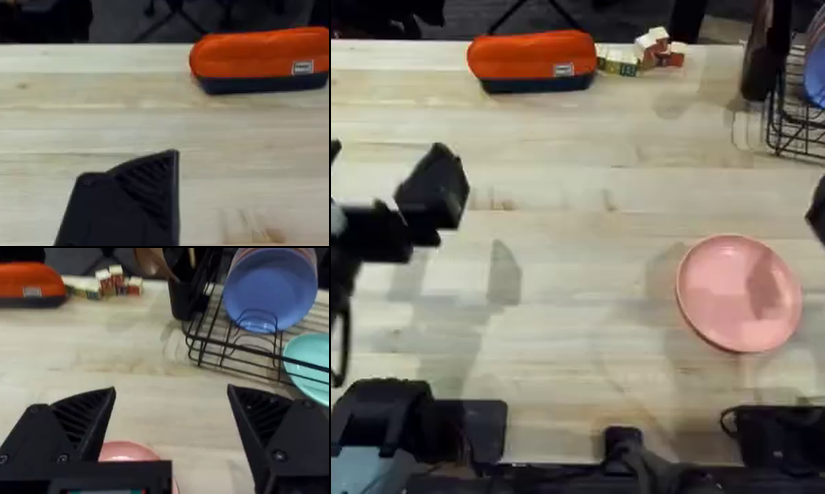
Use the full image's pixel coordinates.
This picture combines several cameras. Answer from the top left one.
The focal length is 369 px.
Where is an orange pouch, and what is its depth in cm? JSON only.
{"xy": [264, 55], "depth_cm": 56.9}
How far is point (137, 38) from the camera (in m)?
2.217
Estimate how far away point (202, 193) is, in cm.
47.4
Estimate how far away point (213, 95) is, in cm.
60.8
